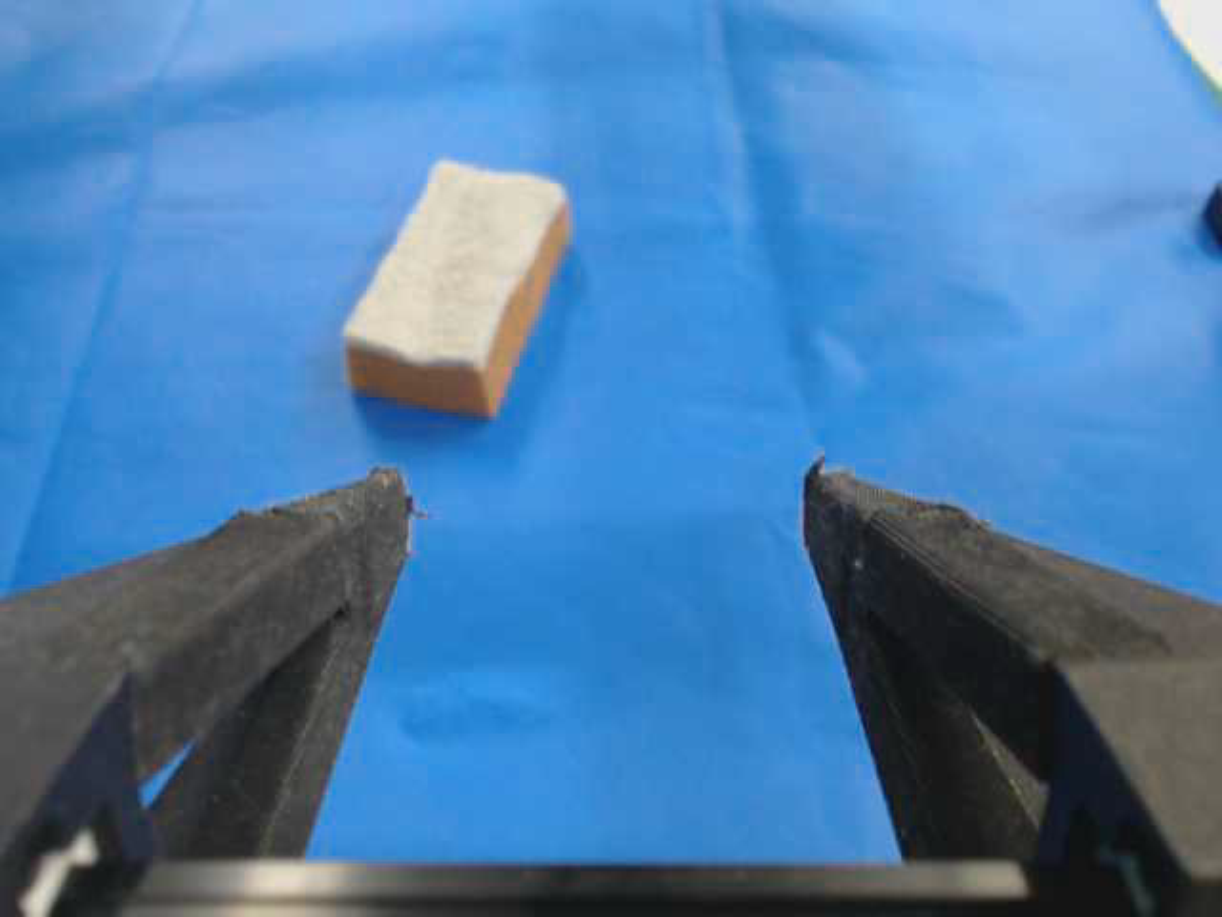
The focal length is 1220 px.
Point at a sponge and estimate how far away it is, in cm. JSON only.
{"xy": [440, 325], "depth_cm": 44.3}
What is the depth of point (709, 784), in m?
0.362
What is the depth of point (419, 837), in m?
0.355
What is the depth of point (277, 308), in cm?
49.1
